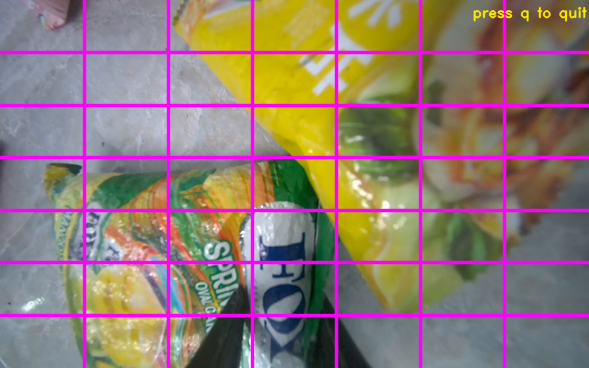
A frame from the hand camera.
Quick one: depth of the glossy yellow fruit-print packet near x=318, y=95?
0.053m
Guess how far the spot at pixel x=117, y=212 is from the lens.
0.088m
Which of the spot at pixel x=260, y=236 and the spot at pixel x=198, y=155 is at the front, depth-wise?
the spot at pixel x=260, y=236
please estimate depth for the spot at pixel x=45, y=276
0.156m
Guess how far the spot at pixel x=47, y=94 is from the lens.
0.132m
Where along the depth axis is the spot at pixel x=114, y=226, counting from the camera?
0.088m
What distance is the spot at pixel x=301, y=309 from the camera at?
0.079m
